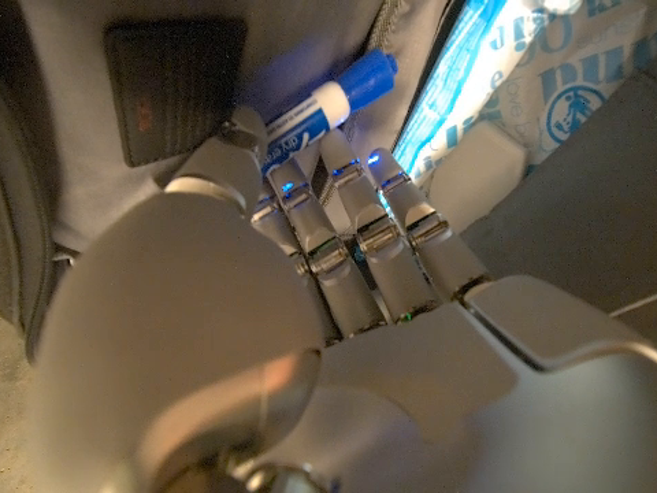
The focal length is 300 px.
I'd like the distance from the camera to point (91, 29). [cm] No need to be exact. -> Looks like 9 centimeters.
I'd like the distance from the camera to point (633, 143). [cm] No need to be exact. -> Looks like 11 centimeters.
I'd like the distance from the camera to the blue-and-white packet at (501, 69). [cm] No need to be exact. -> Looks like 16 centimeters.
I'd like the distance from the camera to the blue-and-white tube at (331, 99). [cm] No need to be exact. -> Looks like 13 centimeters.
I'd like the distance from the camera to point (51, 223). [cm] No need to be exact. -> Looks like 11 centimeters.
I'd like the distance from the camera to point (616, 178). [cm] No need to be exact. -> Looks like 11 centimeters.
